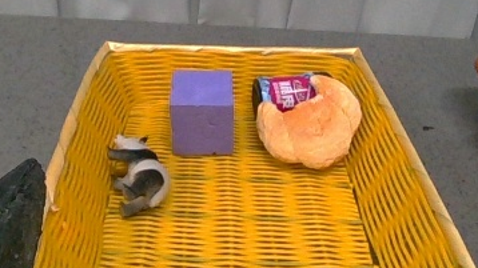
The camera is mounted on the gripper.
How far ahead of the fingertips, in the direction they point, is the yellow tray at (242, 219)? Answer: 24.4 centimeters
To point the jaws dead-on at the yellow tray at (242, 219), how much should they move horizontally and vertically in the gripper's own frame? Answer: right 1.4 centimeters and down 25.0 centimeters
